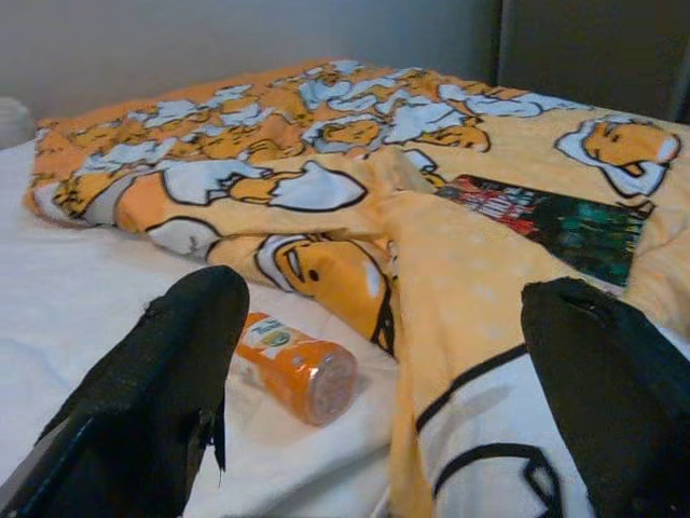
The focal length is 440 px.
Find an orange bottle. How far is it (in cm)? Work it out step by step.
Location: (297, 365)
Edge pixels: (281, 405), (310, 336)
Span in pixels = sqrt((310 - 281)^2 + (405 - 336)^2) = 75 px
True span: about 4.8 cm
Depth = focal length * true span / span in pixels = 440 * 4.8 / 75 = 28.2 cm
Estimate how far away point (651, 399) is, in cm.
6.3
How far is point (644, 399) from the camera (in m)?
0.06
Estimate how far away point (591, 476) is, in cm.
7.4
